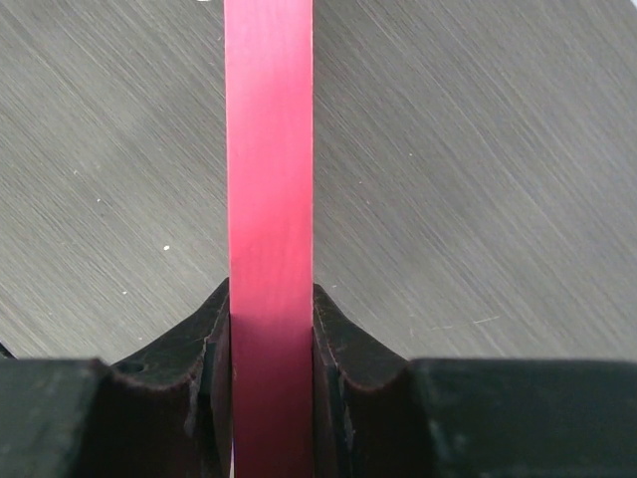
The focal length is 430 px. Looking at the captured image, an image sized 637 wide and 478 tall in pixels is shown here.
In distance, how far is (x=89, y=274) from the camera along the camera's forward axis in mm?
410

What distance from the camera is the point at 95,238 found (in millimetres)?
408

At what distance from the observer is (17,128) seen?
389mm

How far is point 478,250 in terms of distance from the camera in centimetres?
46.1

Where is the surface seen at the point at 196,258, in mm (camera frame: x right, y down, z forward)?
(-123, 19, 423)

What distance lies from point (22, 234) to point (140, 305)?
0.135m

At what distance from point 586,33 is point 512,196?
178 mm

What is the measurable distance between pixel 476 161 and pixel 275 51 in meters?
0.385

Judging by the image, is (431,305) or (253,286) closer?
(253,286)

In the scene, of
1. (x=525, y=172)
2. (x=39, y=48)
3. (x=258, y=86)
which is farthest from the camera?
(x=525, y=172)

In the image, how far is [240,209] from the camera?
0.105m

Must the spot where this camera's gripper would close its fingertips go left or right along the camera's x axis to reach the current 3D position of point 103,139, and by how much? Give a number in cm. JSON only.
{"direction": "left", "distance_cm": 19.3}

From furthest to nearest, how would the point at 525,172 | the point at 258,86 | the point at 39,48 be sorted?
the point at 525,172
the point at 39,48
the point at 258,86

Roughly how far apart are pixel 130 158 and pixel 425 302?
33.1 centimetres

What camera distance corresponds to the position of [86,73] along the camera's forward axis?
1.288 ft

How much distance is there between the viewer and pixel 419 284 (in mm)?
456

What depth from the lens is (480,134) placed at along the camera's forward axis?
449 mm

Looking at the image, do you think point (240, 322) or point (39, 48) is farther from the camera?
point (39, 48)

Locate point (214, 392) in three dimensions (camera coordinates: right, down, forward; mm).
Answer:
(-21, 30, 83)

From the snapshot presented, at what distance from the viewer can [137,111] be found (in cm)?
40.2

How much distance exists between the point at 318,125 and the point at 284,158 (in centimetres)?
32.9

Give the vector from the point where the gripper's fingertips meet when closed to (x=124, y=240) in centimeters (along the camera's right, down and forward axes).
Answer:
(-17.6, -1.6, 26.3)

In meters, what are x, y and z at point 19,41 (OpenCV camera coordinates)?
(-0.283, -0.187, 0.382)

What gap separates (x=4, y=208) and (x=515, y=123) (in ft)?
1.694

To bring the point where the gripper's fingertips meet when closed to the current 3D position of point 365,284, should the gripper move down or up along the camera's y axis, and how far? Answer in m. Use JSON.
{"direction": "down", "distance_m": 0.029}

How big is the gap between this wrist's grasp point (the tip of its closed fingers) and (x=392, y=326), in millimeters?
330

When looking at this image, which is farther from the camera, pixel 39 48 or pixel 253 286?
pixel 39 48
